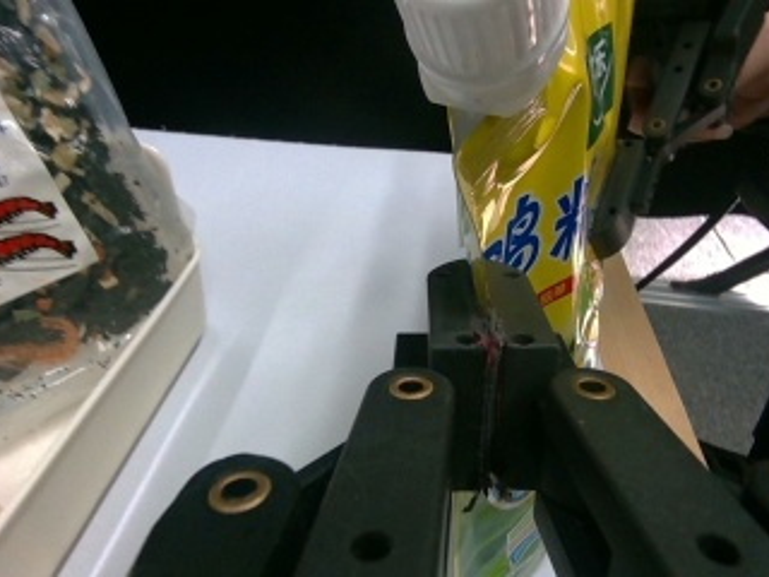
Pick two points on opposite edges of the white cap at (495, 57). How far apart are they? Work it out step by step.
True size ≈ 2.6 cm
Edges: (416, 57), (558, 57)
Size in pixels = 558 - 416 = 142 px
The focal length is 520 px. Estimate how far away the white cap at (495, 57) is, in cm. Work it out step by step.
Distance = focal length × true size / size in pixels = 520 × 2.6 / 142 = 9.5 cm
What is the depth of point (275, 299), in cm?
29.3
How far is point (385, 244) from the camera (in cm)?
34.2
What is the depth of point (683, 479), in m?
0.06
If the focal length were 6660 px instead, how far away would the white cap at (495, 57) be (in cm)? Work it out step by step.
Distance = focal length × true size / size in pixels = 6660 × 2.6 / 142 = 121.9 cm
